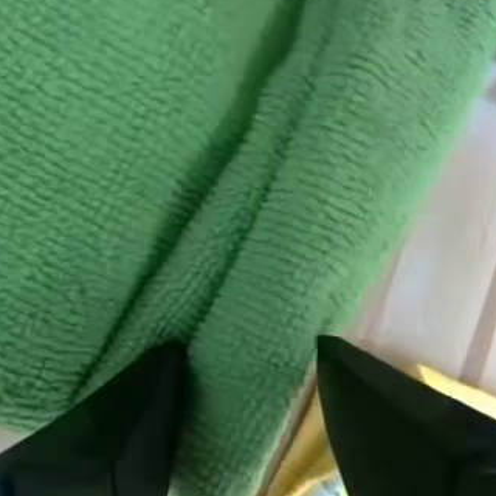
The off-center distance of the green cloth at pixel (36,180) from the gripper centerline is 39 millimetres to the left.
